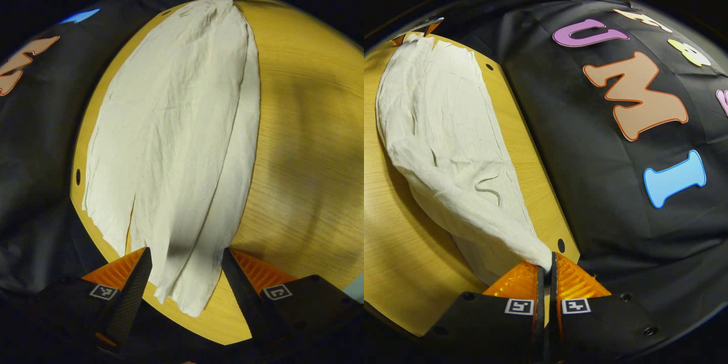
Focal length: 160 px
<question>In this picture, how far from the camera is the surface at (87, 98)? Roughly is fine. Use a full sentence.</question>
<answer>Judging by eye, the surface at (87, 98) is 40 cm from the camera.</answer>
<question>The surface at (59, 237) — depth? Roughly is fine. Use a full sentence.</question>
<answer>In camera coordinates, the surface at (59, 237) has a depth of 41 cm.</answer>
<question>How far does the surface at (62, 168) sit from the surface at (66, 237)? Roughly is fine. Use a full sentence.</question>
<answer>A straight line from the surface at (66, 237) to the surface at (62, 168) would be 28 cm long.</answer>
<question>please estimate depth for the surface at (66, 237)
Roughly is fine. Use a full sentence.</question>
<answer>The camera is separated from the surface at (66, 237) by 43 cm.</answer>
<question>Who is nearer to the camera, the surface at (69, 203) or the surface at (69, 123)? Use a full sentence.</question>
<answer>For the surface at (69, 203) versus the surface at (69, 123), closer to the camera is the surface at (69, 123).</answer>
